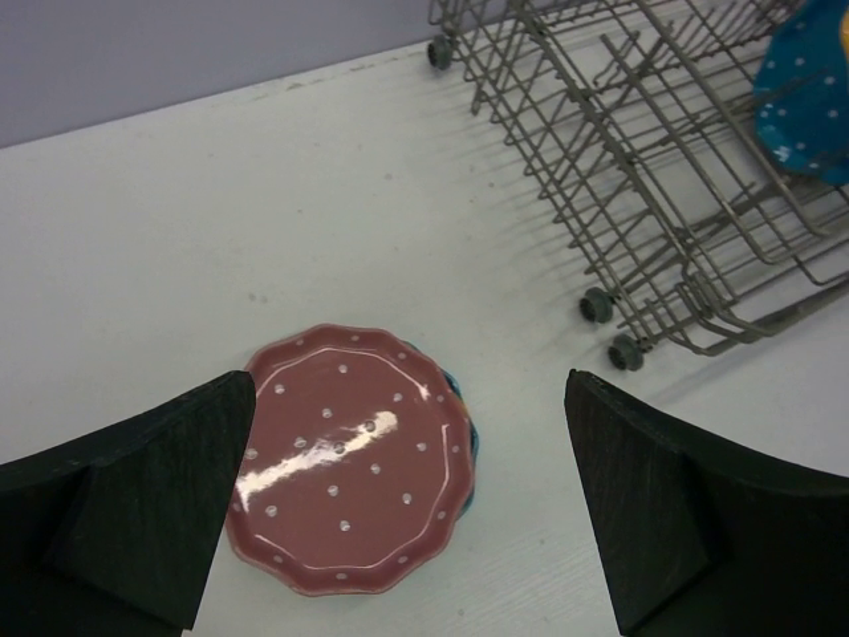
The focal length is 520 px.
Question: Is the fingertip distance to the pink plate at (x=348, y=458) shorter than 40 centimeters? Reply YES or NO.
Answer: YES

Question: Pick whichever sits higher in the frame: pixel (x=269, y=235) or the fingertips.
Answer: pixel (x=269, y=235)

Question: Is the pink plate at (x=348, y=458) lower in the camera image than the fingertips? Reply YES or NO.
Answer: YES

